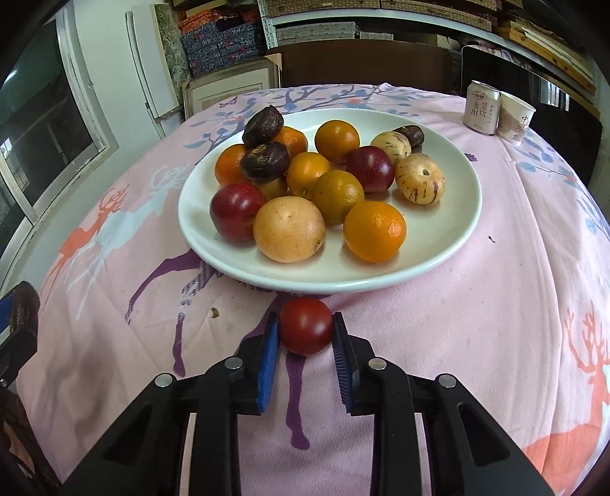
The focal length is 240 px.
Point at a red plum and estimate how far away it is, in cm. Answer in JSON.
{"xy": [236, 212], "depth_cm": 14.3}
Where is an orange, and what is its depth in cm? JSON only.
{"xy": [375, 232], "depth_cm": 12.2}
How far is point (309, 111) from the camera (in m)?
0.255
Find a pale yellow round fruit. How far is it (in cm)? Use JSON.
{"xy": [289, 229], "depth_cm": 13.1}
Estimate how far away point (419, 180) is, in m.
0.146
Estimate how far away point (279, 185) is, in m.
0.175
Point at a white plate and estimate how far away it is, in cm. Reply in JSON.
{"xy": [449, 244], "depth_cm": 11.0}
